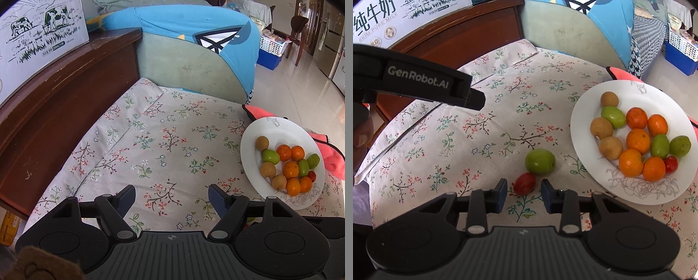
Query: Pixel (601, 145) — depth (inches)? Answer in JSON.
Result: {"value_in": 6.6}
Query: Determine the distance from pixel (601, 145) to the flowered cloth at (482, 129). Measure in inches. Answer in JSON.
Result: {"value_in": 6.6}
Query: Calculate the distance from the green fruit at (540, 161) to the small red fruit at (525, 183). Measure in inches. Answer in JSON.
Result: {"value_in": 1.1}
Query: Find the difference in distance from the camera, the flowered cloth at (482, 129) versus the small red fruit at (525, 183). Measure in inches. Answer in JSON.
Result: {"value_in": 3.0}
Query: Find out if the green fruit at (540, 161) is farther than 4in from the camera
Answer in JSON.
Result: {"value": true}
